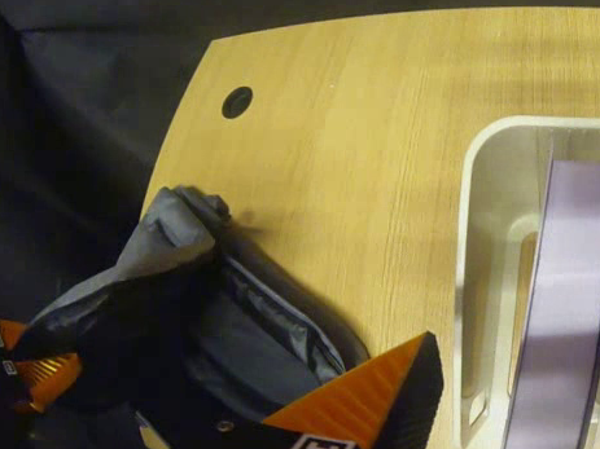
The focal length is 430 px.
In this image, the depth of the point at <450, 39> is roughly 44 centimetres.
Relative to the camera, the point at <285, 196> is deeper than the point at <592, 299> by 37 centimetres.
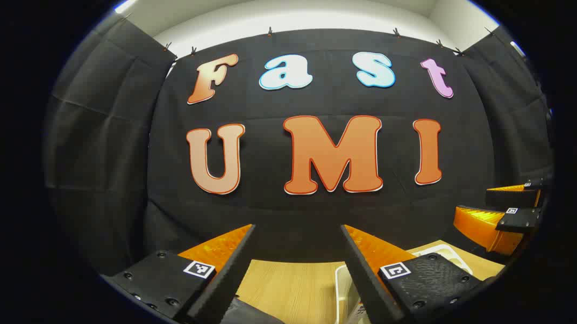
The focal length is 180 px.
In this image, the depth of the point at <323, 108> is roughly 65 centimetres.
